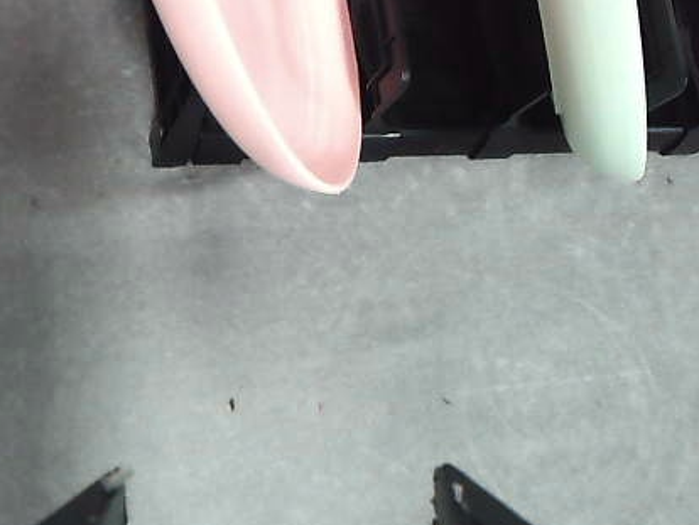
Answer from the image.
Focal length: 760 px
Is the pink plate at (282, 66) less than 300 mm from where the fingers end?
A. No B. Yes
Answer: B. Yes
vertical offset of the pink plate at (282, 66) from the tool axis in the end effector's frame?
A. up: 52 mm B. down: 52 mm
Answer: A. up: 52 mm
